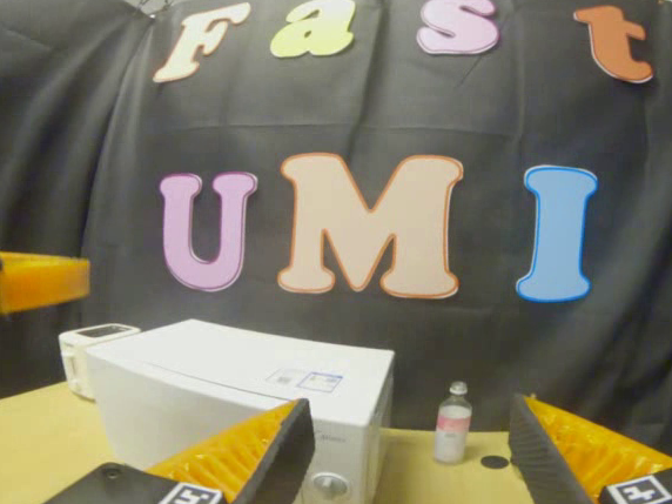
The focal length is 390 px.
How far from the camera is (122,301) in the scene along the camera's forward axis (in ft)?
2.970

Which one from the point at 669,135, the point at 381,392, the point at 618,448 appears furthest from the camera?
the point at 669,135

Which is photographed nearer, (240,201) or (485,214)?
(485,214)

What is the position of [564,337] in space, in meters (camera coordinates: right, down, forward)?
(0.453, 0.203, 0.639)

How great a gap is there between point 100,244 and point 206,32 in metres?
0.739

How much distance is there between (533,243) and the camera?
0.651 metres

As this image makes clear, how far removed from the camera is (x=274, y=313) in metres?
0.793

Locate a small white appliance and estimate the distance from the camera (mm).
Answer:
(96, 355), 466 mm

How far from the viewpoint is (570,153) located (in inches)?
24.45

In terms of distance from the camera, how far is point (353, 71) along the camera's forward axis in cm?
73.9

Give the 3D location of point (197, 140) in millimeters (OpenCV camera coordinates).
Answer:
(-349, -302, 844)

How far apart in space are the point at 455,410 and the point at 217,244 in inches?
24.61

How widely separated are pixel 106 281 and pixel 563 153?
1.194m

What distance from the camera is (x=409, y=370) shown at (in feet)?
2.361

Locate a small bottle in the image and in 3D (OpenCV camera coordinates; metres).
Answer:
(452,422), at (0.191, 0.343, 0.575)

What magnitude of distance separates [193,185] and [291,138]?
26.6 centimetres

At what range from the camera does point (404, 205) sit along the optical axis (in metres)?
0.712

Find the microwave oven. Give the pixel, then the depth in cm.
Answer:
(242,408), 39.6 cm

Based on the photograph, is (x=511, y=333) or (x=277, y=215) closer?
(x=511, y=333)

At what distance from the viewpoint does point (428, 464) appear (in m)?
0.589
